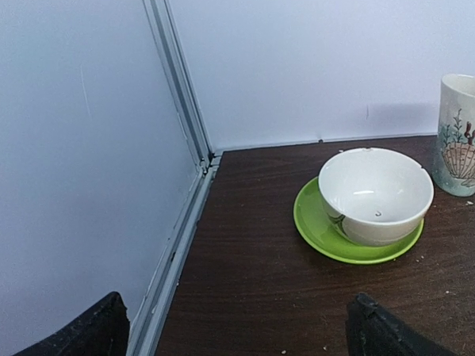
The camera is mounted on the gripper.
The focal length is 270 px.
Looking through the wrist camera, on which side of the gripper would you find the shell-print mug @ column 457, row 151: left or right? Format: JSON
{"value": "right"}
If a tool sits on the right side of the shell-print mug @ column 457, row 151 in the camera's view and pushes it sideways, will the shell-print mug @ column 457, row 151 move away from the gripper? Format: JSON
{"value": "no"}
